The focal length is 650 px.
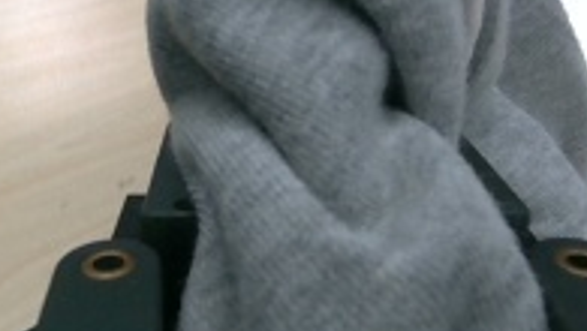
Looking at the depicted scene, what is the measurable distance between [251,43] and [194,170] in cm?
1.7

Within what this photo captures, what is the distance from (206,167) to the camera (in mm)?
74

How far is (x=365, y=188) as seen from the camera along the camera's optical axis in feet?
0.23

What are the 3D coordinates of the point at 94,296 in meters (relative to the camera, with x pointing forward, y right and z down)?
(0.068, -0.021, 0.014)

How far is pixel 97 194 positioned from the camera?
33.0 centimetres

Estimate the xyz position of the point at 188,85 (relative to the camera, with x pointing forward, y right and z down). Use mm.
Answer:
(80, -13, -10)

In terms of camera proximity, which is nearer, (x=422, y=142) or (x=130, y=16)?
(x=422, y=142)

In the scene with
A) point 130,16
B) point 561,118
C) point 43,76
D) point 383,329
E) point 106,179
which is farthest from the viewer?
point 130,16

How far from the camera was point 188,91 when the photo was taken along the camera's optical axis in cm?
8.0

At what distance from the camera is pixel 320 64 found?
0.07 metres

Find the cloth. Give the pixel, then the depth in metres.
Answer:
(353, 124), 0.071 metres

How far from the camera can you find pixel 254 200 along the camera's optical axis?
0.07 metres

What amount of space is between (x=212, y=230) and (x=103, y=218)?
262mm

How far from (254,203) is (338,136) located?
11mm

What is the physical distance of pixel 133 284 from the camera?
7.0cm

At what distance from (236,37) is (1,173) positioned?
0.30m

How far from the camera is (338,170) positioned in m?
0.07
